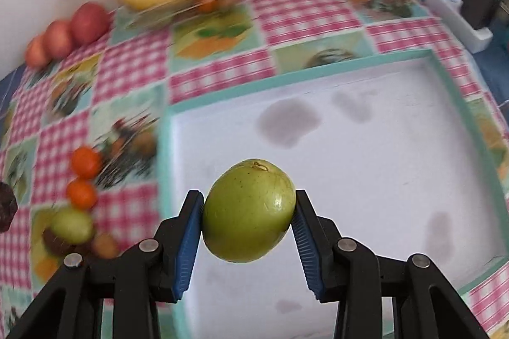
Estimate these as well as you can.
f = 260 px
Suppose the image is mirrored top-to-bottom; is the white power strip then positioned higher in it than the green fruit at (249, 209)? no
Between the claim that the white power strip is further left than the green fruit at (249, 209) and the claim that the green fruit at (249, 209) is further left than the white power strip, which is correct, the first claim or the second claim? the second claim
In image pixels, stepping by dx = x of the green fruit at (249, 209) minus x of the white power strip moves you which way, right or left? left
